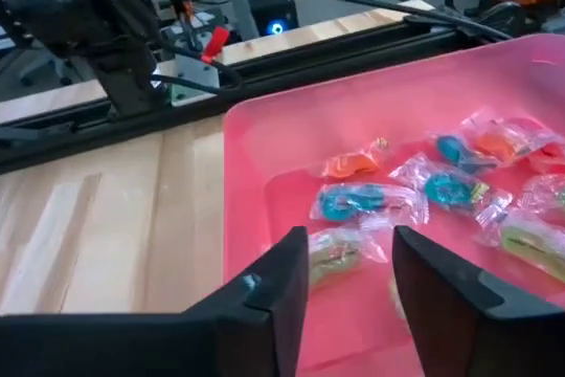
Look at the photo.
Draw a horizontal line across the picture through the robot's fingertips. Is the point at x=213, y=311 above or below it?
In the picture, the point at x=213, y=311 is below the robot's fingertips.
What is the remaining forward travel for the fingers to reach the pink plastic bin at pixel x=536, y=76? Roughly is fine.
About 19 cm, forward only.
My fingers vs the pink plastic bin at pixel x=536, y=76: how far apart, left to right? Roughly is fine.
Close to 16 cm right.
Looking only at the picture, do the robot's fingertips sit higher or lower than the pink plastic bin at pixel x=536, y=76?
The robot's fingertips are lower in the picture.
